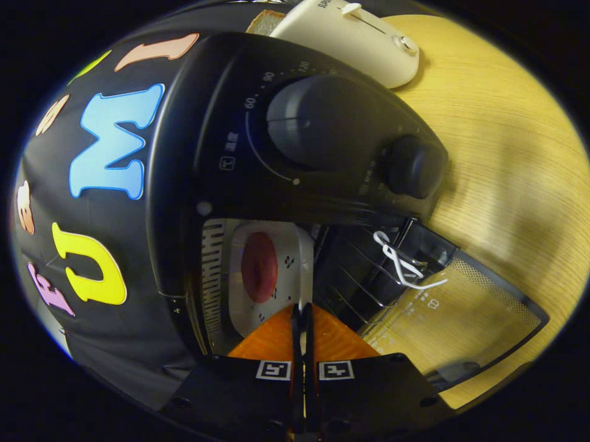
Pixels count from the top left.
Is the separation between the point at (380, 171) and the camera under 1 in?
no
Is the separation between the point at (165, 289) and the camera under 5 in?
yes
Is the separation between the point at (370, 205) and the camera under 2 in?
no
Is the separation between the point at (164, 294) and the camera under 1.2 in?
no
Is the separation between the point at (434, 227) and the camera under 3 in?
no
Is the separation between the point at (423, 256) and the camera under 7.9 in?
yes
